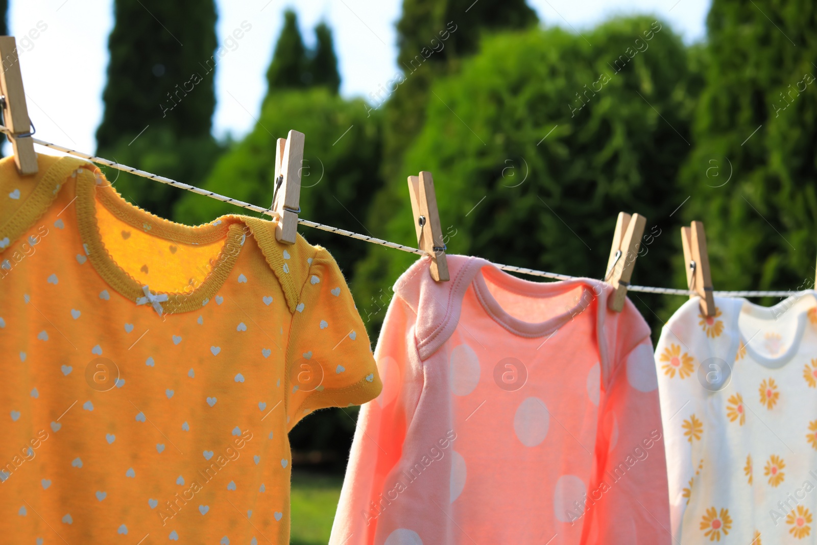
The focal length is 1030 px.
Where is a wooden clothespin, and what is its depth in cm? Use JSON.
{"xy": [288, 185], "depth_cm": 65.5}
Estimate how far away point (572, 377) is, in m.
0.775
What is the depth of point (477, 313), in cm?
74.9
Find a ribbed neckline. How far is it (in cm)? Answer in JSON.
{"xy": [159, 230], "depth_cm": 63.7}
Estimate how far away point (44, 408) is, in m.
0.585
